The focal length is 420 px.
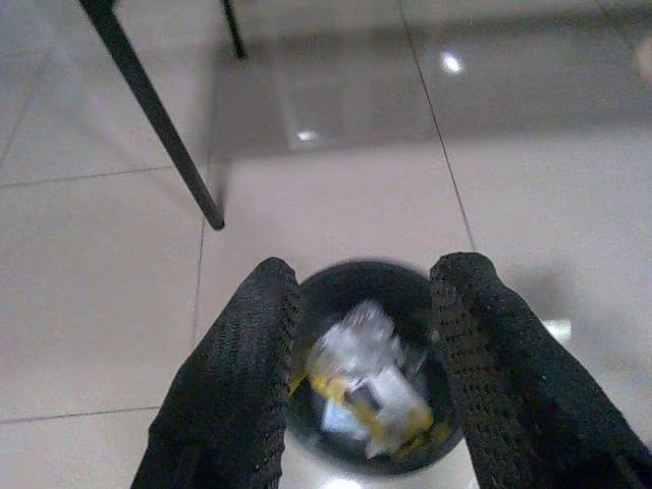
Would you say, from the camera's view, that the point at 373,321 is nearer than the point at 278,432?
No

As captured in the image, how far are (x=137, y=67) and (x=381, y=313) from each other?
484mm

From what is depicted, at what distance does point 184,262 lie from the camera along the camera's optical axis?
2.631ft

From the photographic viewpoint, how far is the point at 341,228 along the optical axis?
826 millimetres

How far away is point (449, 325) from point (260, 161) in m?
0.873

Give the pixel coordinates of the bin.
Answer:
(336, 295)

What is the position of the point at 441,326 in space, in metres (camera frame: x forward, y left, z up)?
(0.097, -0.026, -0.018)

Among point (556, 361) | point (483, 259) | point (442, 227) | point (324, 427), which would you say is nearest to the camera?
point (556, 361)

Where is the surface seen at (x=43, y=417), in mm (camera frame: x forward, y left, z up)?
(678, 469, -275)

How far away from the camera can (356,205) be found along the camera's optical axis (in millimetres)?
852

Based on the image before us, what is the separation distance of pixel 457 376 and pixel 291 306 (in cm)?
3.8

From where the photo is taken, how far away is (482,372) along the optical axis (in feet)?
0.239

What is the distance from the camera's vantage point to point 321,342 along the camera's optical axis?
2.031 ft

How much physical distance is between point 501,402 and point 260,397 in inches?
1.51

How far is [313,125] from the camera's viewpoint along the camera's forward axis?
968 mm

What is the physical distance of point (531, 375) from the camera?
0.202 feet

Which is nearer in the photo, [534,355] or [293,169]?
[534,355]

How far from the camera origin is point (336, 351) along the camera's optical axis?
1.984ft
